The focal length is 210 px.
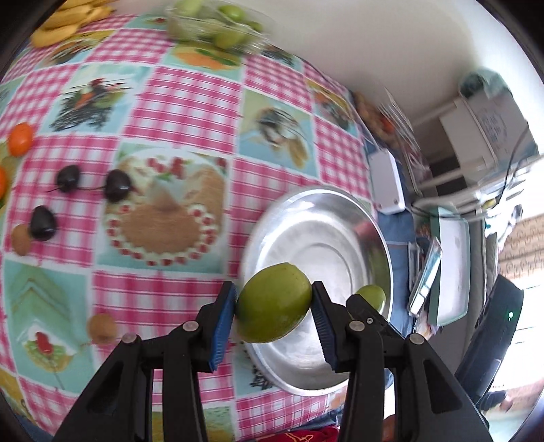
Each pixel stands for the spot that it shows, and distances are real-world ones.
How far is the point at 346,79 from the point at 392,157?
0.792 feet

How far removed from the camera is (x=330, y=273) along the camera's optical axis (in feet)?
0.810

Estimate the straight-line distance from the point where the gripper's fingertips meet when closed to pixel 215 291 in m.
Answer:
0.067

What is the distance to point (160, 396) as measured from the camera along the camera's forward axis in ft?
0.398

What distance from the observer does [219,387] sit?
0.498 feet

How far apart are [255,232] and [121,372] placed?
13.7 centimetres

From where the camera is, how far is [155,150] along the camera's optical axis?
0.541 ft

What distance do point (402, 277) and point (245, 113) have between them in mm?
397

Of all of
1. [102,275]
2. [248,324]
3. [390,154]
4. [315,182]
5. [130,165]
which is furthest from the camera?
[390,154]

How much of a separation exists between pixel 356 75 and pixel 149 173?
0.502m

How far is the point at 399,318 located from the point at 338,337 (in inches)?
14.19

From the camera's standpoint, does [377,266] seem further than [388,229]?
No

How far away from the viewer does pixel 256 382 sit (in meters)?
0.170

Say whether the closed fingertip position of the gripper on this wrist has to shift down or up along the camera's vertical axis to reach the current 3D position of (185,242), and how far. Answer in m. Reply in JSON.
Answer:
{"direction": "up", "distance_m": 0.027}

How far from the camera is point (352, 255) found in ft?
0.892

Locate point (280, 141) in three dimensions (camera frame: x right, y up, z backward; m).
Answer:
(0.012, 0.117, -0.247)

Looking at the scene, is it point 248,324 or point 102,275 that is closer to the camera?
point 248,324

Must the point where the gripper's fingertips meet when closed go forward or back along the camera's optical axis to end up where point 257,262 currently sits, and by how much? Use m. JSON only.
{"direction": "forward", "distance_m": 0.062}

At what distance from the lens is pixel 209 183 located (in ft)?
0.621

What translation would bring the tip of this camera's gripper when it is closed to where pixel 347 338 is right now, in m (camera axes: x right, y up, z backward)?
(0.031, -0.007, 0.058)

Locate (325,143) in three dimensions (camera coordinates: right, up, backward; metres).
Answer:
(0.083, 0.138, -0.294)

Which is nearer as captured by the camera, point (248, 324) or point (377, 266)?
point (248, 324)

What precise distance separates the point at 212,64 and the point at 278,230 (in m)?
0.253

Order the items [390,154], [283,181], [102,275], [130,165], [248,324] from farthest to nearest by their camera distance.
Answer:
[390,154]
[283,181]
[130,165]
[102,275]
[248,324]

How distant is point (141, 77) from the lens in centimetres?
16.1

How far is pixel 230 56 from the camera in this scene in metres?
0.235

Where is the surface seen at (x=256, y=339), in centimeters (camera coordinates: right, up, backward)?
(-0.8, -5.9, -10.6)
